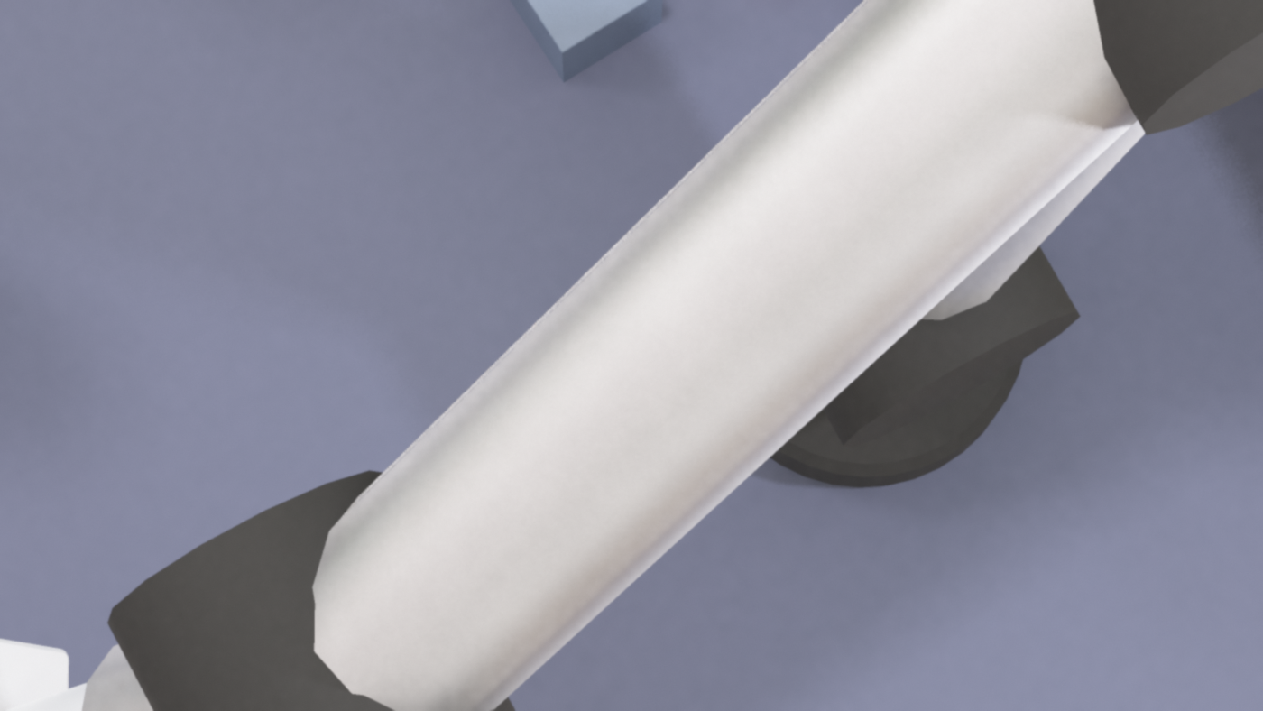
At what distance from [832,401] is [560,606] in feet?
0.73

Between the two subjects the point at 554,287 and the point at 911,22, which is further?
the point at 554,287

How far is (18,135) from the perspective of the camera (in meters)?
1.29

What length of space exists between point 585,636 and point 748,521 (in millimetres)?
72

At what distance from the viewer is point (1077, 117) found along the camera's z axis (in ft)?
2.74

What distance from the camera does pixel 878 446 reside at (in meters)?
1.24

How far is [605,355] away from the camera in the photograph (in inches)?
34.93

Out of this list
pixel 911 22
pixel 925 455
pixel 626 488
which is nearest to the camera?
pixel 911 22

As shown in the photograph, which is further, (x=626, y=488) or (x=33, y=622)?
(x=33, y=622)

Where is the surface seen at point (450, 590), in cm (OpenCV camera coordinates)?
(-4.7, 6.1, 91.8)

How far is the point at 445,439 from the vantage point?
92.2 centimetres

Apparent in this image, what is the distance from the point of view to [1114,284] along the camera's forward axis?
1283mm

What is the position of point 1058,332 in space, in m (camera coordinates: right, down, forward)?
(0.139, -0.007, 1.151)

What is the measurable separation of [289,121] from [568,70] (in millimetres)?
104

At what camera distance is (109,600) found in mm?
1261

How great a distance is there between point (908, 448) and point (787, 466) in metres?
0.05

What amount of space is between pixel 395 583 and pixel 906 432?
352 millimetres

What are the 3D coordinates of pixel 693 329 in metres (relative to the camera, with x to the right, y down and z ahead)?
(0.015, -0.006, 0.874)

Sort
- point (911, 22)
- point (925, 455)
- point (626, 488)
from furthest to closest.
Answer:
point (925, 455)
point (626, 488)
point (911, 22)

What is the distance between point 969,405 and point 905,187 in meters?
0.40

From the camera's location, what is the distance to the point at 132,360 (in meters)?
1.28

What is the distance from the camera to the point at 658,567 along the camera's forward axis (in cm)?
126.4
